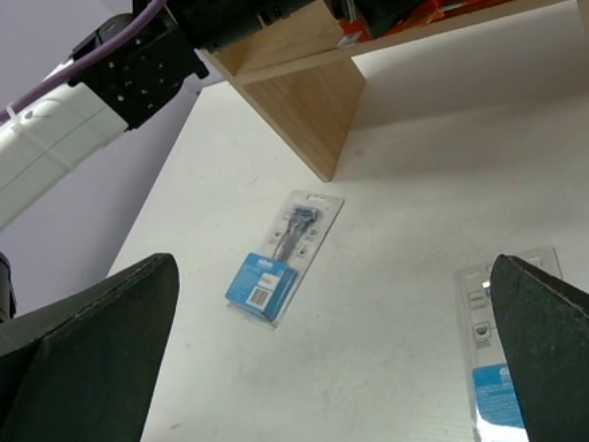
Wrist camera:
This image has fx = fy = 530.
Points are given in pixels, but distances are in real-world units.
Measure the spot at 534,413 to the spot at 168,77, straight line. 34.0 cm
Say how far the spot at 573,417 is from the spot at 533,132. 55.3 cm
Give me the depth of the spot at 168,77. 38.5 cm
Report the depth value at the spot at 354,75. 79.8 cm
Is the spot at 463,380 nearer the camera than the spot at 533,132, or is it the reverse? The spot at 463,380
Measure the spot at 354,75 to the spot at 463,380, straight line. 49.0 cm
Tell me if the spot at 534,413 is beyond 9 cm from the camera. Yes
Checking: how far is the spot at 554,116 from my camera right now? 57.6 cm
